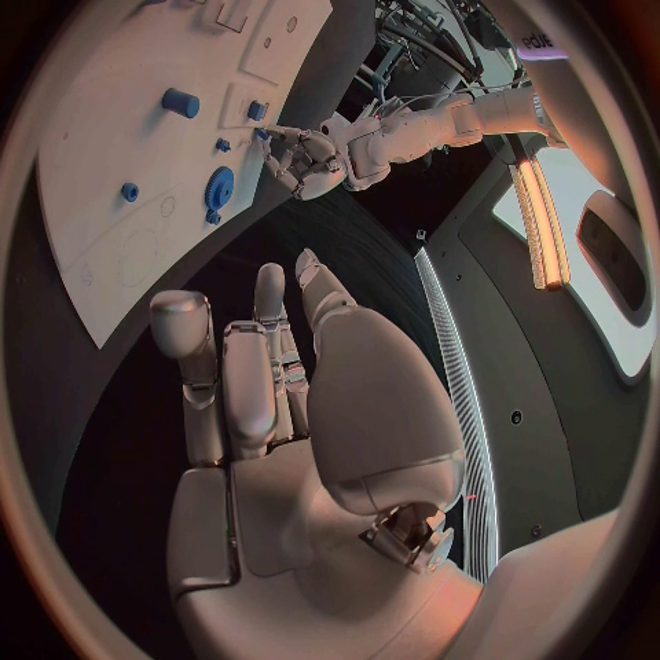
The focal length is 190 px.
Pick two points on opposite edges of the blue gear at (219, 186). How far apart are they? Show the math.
True size ≈ 5.7 cm
Edge pixels: (212, 210), (226, 168)
Size in pixels = √((226 - 212)² + (210 - 168)²) = 44 px
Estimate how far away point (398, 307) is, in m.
1.598
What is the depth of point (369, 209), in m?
2.416
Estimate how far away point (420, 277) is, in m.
2.520
